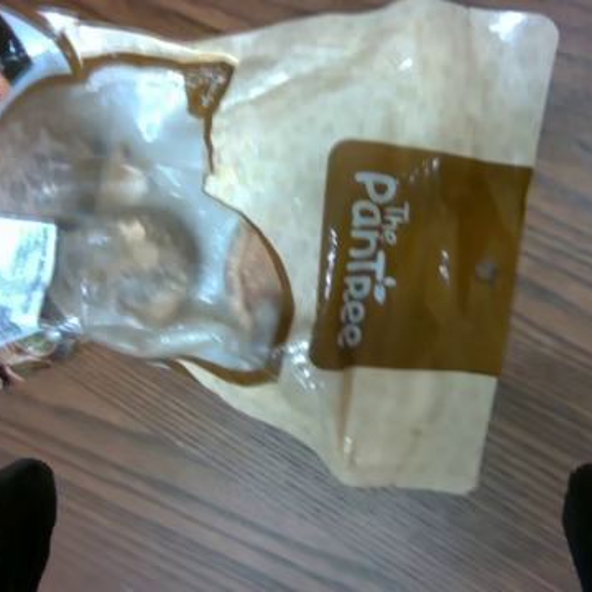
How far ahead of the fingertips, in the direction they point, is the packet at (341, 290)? 7.6 cm
